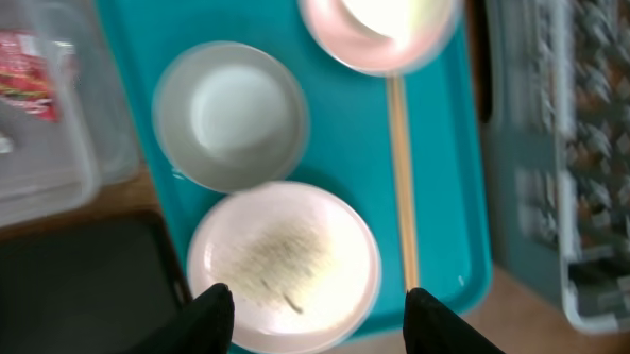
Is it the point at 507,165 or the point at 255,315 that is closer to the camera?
the point at 507,165

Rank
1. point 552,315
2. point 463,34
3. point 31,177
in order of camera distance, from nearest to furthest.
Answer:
1. point 463,34
2. point 31,177
3. point 552,315

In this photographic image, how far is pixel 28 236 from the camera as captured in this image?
34.3 centimetres

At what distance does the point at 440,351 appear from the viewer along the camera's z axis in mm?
69

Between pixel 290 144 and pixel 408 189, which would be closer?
pixel 290 144

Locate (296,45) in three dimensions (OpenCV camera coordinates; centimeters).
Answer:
(-1.6, -11.8, 31.1)

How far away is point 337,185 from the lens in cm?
34.1

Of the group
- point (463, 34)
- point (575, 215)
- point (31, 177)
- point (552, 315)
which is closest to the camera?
point (575, 215)

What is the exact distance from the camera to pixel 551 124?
0.246 m

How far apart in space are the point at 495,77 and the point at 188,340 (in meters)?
0.316

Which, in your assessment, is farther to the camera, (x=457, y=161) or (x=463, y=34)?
(x=457, y=161)

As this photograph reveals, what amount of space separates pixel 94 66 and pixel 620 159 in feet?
1.658

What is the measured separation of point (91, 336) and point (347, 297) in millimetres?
278

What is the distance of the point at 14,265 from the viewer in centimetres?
34.9

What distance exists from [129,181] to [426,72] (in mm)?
301

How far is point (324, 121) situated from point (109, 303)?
11.52 inches

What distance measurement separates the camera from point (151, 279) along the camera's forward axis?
355 millimetres

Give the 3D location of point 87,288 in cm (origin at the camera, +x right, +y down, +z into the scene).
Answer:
(-23.6, 11.6, 35.7)

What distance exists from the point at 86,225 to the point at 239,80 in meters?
0.211

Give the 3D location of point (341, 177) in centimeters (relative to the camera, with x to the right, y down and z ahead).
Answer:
(2.6, 0.0, 33.9)

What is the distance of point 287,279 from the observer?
350 millimetres

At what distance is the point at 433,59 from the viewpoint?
0.318 metres

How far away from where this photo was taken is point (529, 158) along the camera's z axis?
27.8 centimetres
